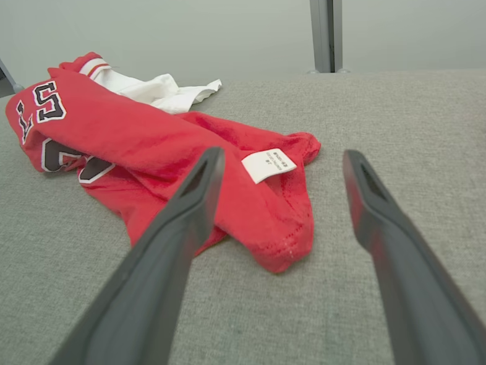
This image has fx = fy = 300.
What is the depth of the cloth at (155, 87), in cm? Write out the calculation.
Real span ≈ 14.3 cm
Edges: (79, 72), (204, 98)
Span in the image = √((204 - 79)² + (98 - 72)²) = 128 px
Distance from the camera = focal length × real span / span in the image = 300 × 14.3 / 128 = 33.5 cm
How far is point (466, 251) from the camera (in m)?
0.166
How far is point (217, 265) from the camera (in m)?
0.178
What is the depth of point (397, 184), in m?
0.211
